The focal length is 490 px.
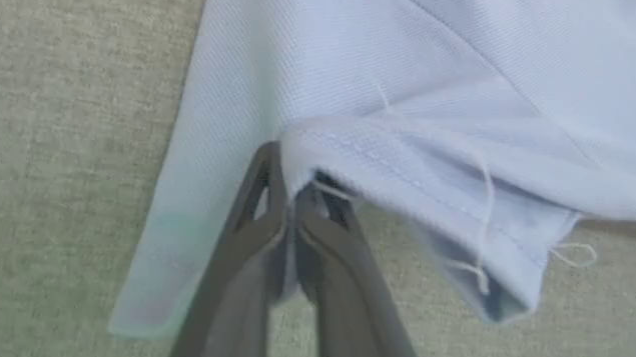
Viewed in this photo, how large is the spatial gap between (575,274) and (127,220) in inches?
6.36

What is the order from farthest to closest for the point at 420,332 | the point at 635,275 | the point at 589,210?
the point at 635,275
the point at 589,210
the point at 420,332

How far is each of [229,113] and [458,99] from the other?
8.1cm

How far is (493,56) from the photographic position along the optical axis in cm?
17.9

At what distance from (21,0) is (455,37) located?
5.44 inches

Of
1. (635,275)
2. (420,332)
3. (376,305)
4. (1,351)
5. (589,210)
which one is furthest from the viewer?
(635,275)

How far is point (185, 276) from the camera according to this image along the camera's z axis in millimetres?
126

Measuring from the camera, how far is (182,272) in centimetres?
12.7

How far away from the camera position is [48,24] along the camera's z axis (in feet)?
0.371

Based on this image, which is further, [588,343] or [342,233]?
[588,343]

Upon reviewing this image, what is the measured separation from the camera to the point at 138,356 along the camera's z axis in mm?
123

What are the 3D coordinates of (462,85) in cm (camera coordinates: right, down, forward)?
(5.0, -3.3, 17.1)

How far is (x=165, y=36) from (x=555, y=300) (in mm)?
162

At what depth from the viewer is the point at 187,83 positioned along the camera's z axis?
5.09 inches

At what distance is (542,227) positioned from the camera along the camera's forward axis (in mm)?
176

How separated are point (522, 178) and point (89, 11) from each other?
141mm

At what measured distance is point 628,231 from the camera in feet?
0.690

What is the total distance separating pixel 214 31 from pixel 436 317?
11.2 cm

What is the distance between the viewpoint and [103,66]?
11.9 centimetres

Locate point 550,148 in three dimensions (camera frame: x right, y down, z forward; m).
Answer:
(0.085, -0.012, 0.187)

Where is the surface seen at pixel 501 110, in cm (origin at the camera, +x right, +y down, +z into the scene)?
(6.5, -2.5, 17.8)

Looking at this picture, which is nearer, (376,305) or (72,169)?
(376,305)
